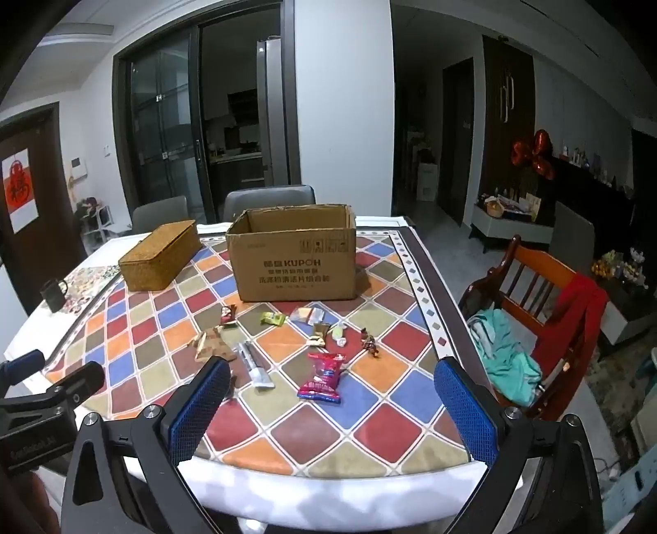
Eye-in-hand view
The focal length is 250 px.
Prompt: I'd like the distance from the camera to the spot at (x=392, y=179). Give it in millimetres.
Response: Roughly 1514 mm.

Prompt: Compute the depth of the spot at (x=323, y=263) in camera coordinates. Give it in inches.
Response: Around 17.6 in.

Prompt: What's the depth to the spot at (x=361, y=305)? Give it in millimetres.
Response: It's 483 mm away.

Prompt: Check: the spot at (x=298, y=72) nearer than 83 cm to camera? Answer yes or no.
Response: No.

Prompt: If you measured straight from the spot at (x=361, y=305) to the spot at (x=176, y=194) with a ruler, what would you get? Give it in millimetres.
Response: I'd say 1934 mm.

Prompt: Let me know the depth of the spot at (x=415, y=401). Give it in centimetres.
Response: I'd estimate 30.9 cm.

